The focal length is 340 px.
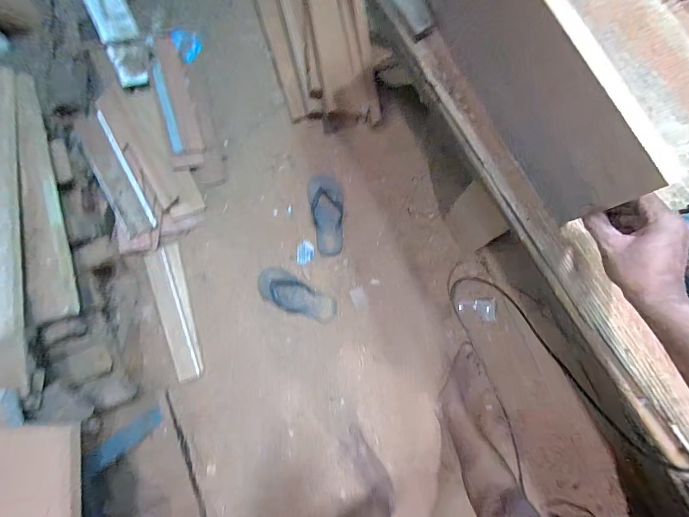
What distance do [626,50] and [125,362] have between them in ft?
4.733

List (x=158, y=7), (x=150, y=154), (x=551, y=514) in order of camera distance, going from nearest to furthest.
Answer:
(x=551, y=514), (x=150, y=154), (x=158, y=7)

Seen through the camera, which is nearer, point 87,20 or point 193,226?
point 193,226

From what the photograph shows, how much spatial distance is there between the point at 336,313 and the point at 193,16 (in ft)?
4.279

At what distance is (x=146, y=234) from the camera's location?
3.892 ft

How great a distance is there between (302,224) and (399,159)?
393 mm

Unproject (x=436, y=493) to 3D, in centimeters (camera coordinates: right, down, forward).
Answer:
(27.4, 70.1, 102.3)

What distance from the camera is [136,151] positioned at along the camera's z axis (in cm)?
120.5

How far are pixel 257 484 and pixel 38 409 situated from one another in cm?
71.3

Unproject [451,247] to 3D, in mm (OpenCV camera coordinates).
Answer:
(343, -36, 1099)

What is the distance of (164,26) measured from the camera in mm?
1294

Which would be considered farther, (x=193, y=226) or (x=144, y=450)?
(x=193, y=226)

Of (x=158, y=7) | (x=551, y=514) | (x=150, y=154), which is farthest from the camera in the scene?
(x=158, y=7)

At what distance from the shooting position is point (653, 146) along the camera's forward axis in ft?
1.067

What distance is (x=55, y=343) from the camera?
0.845 m

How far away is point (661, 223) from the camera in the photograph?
1.190ft

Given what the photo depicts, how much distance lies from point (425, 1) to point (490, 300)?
2.651 feet

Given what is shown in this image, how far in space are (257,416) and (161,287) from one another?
55.0cm

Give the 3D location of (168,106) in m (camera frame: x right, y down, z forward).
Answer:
(-0.638, -0.552, 1.248)

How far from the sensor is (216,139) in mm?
1257

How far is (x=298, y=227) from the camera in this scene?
1178 mm

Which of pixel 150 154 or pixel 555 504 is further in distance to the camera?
pixel 150 154

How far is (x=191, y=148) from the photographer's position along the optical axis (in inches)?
48.58
